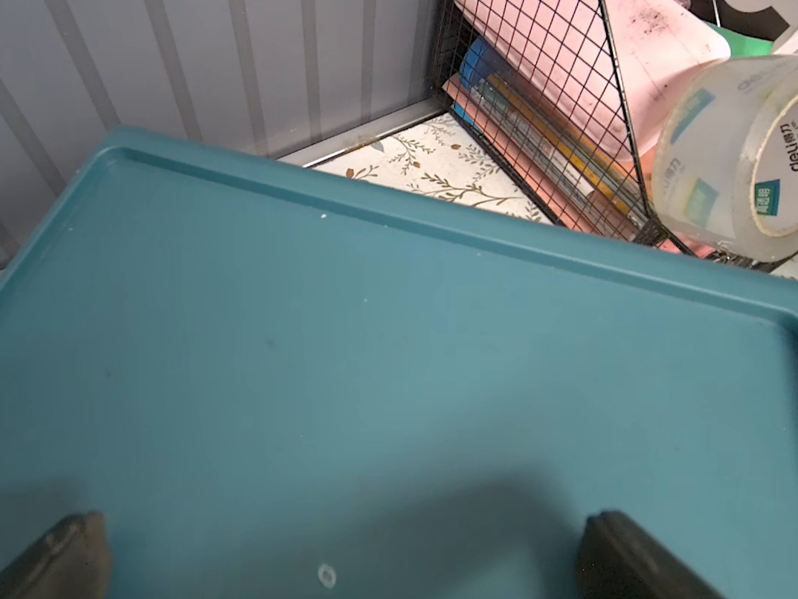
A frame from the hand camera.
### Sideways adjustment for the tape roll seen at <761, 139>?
22.3 centimetres right.

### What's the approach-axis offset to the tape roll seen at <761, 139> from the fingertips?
19.6 centimetres.

